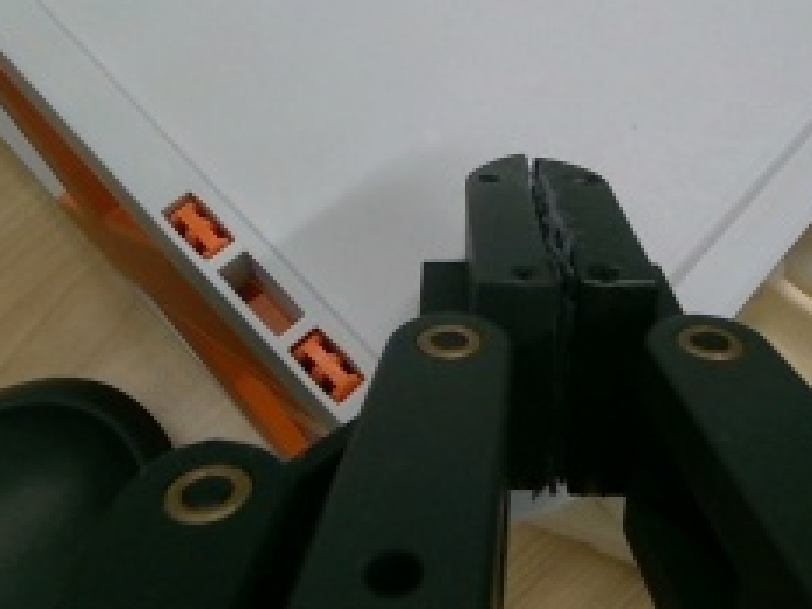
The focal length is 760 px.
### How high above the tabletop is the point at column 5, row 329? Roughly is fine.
0 cm.

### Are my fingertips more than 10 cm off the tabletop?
Yep.

